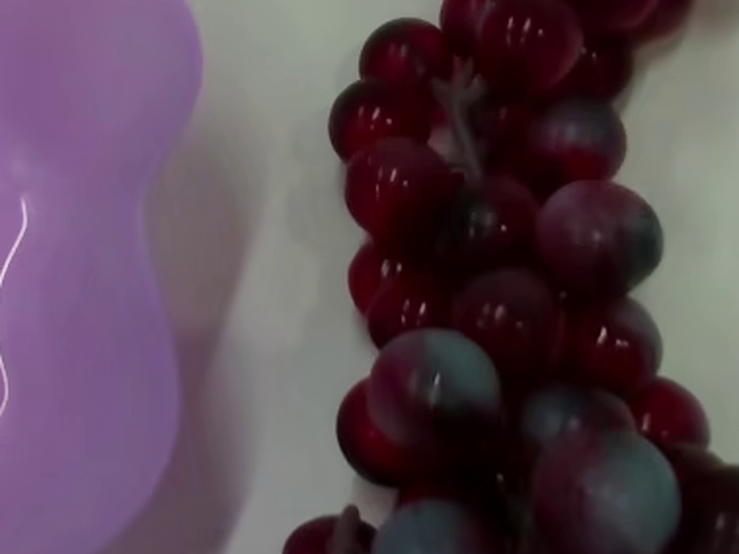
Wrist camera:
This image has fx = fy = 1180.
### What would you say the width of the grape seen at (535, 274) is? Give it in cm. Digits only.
1.6

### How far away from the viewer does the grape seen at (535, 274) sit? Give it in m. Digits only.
0.190

